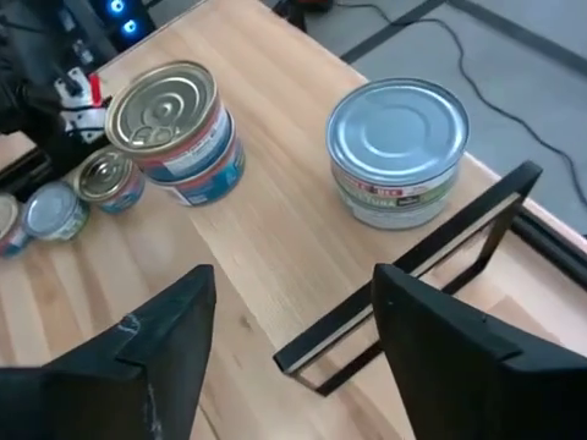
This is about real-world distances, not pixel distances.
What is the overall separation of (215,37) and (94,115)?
0.273 m

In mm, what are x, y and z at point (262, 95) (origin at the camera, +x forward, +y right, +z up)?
(375, -30, 117)

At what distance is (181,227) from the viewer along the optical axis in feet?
1.646

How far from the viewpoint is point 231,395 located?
0.396 m

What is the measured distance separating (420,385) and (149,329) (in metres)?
0.056

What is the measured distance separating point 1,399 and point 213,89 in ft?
0.859

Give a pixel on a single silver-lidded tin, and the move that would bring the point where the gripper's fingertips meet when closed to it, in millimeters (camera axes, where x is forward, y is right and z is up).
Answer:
[399, 146], offset (137, 61, 63)

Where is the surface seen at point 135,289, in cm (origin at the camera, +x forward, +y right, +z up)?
(47.2, -19.3, -8.4)

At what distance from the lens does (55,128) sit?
53.8 cm

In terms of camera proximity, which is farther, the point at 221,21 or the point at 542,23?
the point at 542,23

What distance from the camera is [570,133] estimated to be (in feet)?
4.674

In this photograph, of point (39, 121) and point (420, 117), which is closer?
point (420, 117)

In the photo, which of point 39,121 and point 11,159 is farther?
point 11,159

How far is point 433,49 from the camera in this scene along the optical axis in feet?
5.692

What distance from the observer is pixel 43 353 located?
1.489 ft

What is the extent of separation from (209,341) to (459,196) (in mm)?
241

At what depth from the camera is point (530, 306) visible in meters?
0.386

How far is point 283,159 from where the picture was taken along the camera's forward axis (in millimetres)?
335
